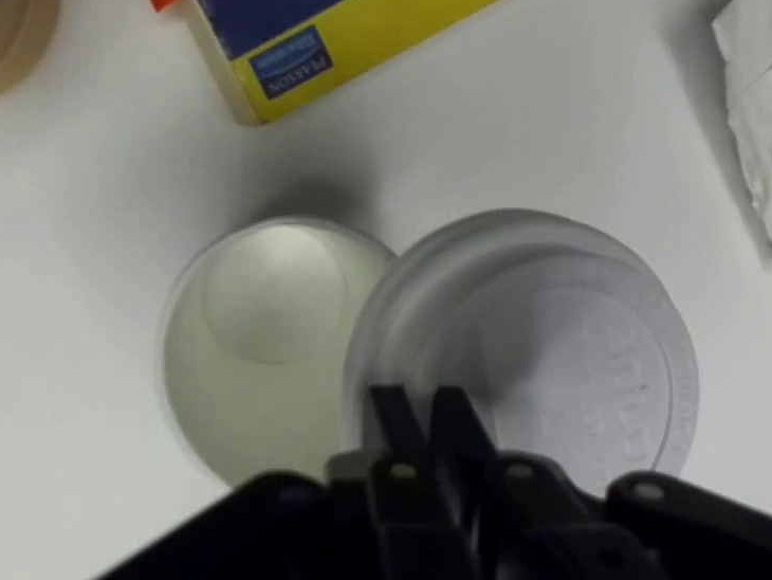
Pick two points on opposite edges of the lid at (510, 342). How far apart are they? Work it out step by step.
True size ≈ 7.7 cm
Endpoints: (362, 315), (696, 377)
Apparent size = √((696 - 362)² + (377 - 315)²) = 340 px
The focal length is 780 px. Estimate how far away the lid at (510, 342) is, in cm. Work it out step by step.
Distance from the camera = focal length · true size / apparent size = 780 · 7.7 / 340 = 17.7 cm
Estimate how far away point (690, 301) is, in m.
0.347
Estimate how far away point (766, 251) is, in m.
0.343
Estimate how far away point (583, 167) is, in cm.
32.6
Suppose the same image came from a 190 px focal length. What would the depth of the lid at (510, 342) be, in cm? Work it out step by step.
Distance from the camera = focal length · true size / apparent size = 190 · 7.7 / 340 = 4.3 cm
